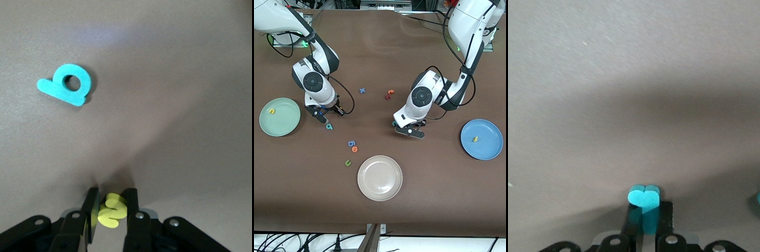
distance from the spot at (750, 242) to the teal letter at (644, 196) is roughly seven centimetres
The depth of the teal letter at (644, 196) is fifteen centimetres.
The spot at (738, 165) and the spot at (654, 106) sit about six centimetres from each other.
From where the picture was taken, the spot at (585, 139) is about sixteen centimetres away.
The z-distance from the camera to the spot at (547, 126) is sixteen centimetres.
The spot at (750, 242) lies at roughly sixteen centimetres from the camera.
From where the picture was taken, the spot at (668, 127) is about fifteen centimetres away.
